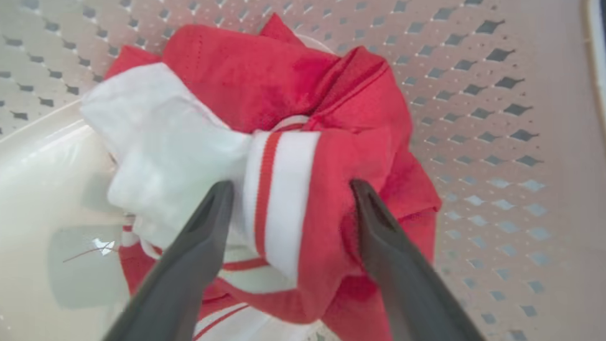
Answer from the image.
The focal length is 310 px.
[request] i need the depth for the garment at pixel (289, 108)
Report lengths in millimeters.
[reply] 150 mm
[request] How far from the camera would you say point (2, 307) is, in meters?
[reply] 0.145 m
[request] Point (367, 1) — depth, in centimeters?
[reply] 13.9 cm
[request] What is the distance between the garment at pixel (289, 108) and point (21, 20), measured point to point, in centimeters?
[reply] 10.1 cm
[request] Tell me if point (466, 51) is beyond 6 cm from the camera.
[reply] Yep
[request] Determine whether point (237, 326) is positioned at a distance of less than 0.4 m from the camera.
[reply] Yep
